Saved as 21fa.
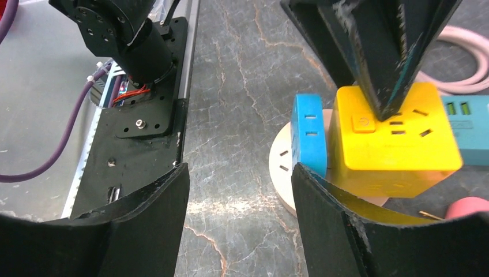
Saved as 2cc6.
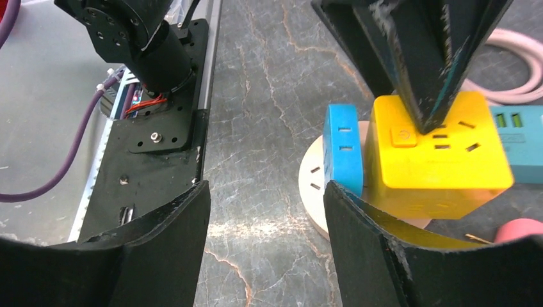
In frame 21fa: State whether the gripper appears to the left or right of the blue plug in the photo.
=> left
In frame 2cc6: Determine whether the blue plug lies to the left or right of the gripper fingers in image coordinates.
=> right
